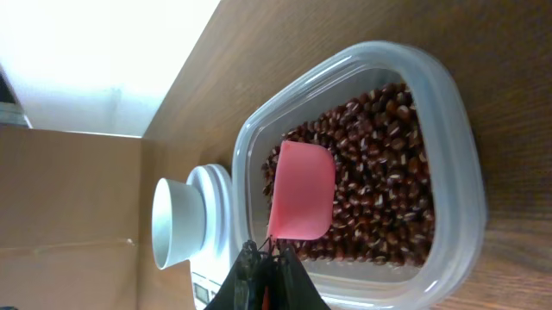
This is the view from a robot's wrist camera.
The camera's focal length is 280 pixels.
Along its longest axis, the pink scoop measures four centimetres.
